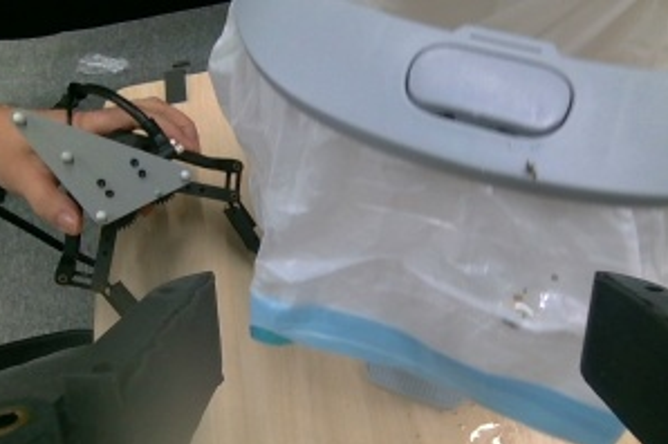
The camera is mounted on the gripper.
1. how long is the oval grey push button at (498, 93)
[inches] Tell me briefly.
Around 1.6 in long.
